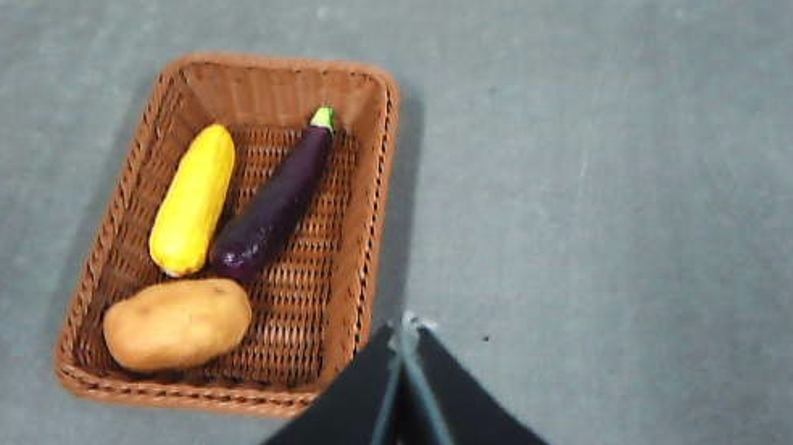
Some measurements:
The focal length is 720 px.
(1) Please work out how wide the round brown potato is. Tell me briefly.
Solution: Something like 5.8 cm.
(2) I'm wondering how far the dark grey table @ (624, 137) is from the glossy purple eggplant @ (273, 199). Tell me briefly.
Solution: Somewhere around 31.0 cm.
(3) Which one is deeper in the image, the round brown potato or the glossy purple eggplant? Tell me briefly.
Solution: The glossy purple eggplant is the farther one.
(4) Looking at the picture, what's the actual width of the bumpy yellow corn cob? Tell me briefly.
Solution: Just about 4.2 cm.
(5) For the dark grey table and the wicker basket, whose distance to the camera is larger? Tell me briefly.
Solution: The dark grey table is further.
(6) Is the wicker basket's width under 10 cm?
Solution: No
